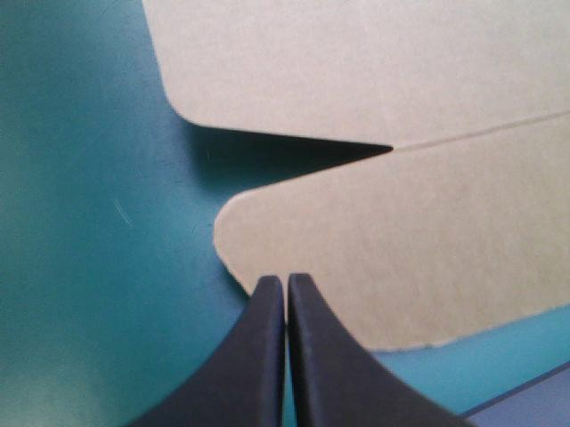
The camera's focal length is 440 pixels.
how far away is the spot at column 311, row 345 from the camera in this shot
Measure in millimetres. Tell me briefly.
81 millimetres from the camera.
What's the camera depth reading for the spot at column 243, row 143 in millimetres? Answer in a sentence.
I'd estimate 244 millimetres.
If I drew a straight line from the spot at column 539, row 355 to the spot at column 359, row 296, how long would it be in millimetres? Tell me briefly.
approx 95 millimetres
